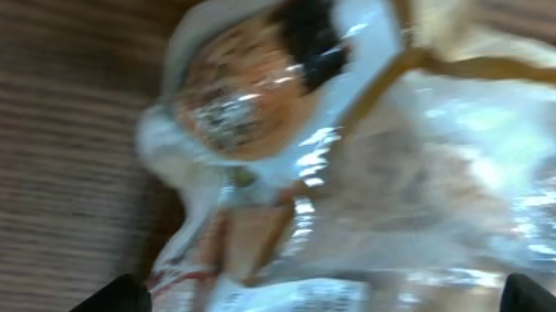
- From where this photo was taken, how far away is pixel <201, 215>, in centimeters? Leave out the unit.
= 12.6
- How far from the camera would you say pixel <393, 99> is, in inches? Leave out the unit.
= 4.7
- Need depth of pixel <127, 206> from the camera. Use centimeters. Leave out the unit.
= 14.3
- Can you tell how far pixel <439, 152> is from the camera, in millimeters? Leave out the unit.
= 121
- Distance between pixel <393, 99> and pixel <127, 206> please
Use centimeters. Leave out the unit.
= 7.9
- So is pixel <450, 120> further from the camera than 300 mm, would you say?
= No.
